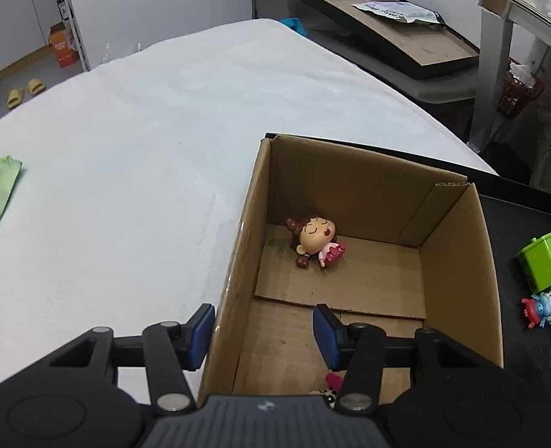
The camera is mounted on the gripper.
Query: In this picture, how far from the camera is the surface at [512, 234], in mm?
Result: 271 millimeters
Query: Judge whether the surface at [323, 167] lies more than 270 millimeters away from the camera.
Result: No
Query: Could you check which is nearer to the camera, the surface at [61, 287] or the surface at [153, 28]?
Result: The surface at [61, 287]
Query: For this image, determine the depth of the surface at [316, 23]. Report lengths in mm.
Result: 656 millimeters
Query: Is the surface at [195, 178] less than 200 millimeters out from the lens?
Result: No
Query: Please give distance of the surface at [372, 203] from the surface at [512, 234]. Report lengths in mm.
Result: 201 millimeters
Query: the depth at the surface at [372, 203], in mm?
Result: 219 millimeters
